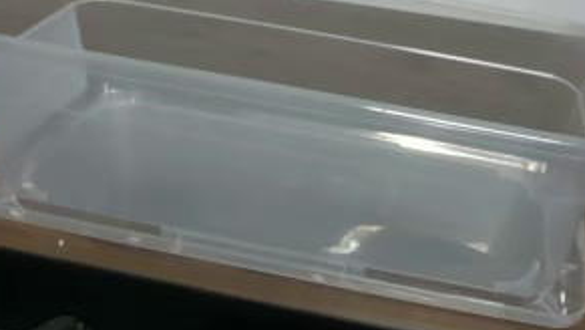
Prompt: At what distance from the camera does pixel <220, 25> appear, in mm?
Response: Approximately 402 millimetres.

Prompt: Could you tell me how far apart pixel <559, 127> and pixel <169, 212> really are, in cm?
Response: Approximately 21.7 centimetres.

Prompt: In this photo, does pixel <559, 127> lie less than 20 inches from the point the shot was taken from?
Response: Yes.

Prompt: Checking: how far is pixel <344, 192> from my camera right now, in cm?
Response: Approximately 30.8 centimetres.

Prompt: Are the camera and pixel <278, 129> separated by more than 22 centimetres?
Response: Yes.

